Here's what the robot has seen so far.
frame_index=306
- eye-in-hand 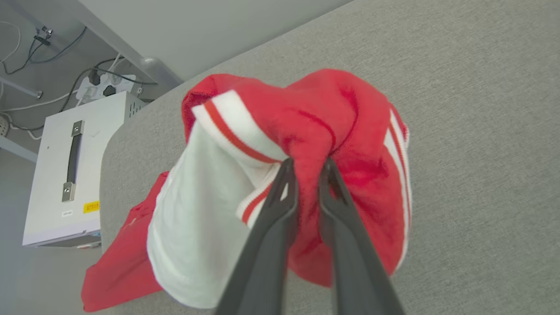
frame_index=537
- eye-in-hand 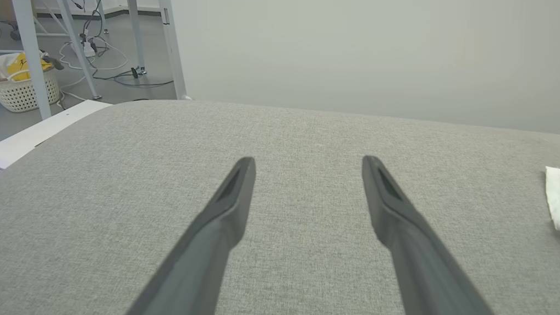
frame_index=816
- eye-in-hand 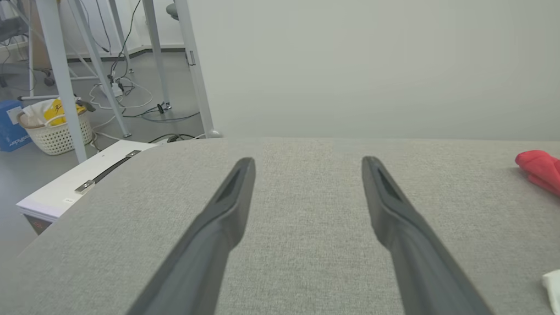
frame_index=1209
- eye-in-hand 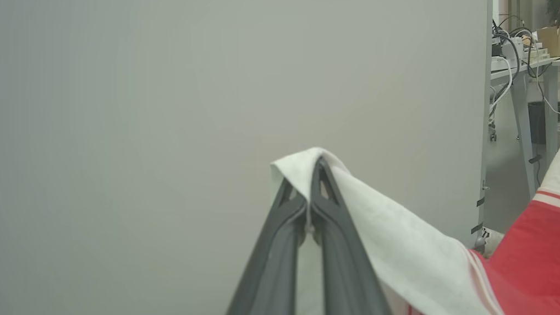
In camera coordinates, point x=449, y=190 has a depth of 684 mm.
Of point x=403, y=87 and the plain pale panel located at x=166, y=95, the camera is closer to the plain pale panel located at x=166, y=95.
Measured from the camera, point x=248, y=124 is 458 mm away.
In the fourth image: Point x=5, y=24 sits 325 mm from the camera.
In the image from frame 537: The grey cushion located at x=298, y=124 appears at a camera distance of 387 mm.
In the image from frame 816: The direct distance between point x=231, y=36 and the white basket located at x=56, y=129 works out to 1042 mm.
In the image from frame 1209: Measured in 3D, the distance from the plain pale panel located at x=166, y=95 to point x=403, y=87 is 462 mm.
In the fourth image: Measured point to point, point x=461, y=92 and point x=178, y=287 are 742 mm apart.
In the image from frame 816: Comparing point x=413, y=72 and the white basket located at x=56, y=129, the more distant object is the white basket located at x=56, y=129.
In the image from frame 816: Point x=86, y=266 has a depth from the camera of 265 mm.
